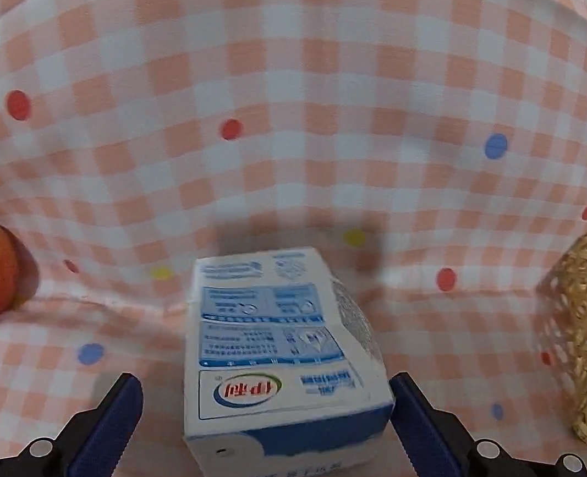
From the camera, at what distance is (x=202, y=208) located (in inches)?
6.13

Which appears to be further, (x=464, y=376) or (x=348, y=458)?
(x=464, y=376)

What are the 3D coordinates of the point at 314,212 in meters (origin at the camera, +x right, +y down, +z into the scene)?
(0.011, -0.014, 0.174)

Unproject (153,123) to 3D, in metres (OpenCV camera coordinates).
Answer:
(-0.053, -0.047, 0.120)

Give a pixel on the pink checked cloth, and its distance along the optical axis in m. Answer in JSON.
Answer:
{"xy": [259, 105], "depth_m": 0.131}

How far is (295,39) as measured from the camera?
113 mm

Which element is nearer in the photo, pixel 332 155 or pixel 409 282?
pixel 332 155

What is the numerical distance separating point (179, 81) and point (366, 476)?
0.165m

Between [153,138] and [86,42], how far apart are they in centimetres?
5.0

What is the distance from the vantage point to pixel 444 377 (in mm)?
145

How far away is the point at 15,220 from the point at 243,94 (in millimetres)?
157

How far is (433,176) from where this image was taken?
158 millimetres

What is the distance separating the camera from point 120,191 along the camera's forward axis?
0.137 m

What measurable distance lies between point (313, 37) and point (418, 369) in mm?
151

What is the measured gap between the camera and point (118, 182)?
13.3 cm

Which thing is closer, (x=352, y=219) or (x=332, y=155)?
(x=332, y=155)

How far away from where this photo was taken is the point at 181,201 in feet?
0.491

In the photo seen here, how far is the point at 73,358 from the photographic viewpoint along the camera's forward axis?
136mm
